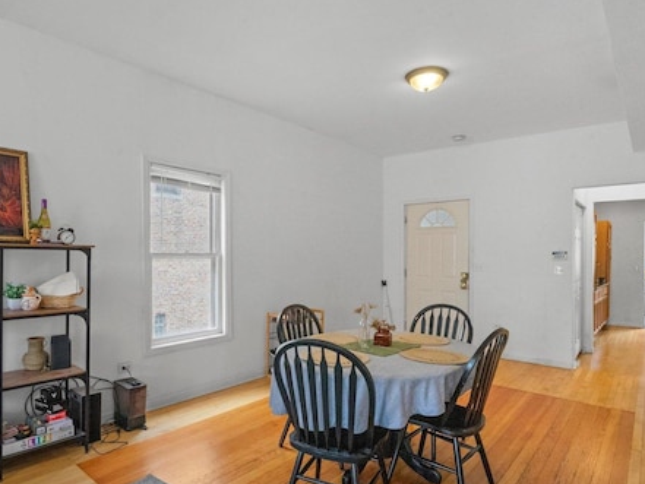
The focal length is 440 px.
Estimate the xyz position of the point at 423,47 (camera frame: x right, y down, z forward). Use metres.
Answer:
(0.70, -1.37, 3.25)

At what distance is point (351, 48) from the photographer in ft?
10.7

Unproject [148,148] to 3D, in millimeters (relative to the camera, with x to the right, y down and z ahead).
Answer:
(-1440, -769, 3564)

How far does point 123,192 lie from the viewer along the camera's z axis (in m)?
3.38

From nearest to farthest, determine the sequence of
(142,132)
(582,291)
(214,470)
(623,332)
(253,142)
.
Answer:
(214,470)
(142,132)
(253,142)
(582,291)
(623,332)

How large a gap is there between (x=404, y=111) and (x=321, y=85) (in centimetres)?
113

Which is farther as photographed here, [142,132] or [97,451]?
[142,132]

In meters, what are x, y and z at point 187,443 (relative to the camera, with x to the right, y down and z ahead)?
(-0.93, 1.39, 2.94)

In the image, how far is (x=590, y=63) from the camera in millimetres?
3545

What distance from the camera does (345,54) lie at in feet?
11.0

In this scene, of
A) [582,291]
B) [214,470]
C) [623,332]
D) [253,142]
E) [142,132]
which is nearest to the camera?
[214,470]

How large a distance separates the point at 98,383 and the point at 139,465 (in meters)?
0.86

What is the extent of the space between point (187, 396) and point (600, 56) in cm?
420

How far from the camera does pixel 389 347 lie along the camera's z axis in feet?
9.00

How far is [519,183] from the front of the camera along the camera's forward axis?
562cm

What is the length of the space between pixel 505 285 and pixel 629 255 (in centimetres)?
439

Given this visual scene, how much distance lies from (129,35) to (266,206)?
6.85ft

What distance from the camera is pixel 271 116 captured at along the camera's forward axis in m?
4.72

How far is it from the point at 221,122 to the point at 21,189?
1910 millimetres

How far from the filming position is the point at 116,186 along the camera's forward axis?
3.33 metres

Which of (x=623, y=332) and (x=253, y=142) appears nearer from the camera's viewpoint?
(x=253, y=142)

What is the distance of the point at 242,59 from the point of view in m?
3.38

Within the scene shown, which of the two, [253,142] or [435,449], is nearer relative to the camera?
[435,449]
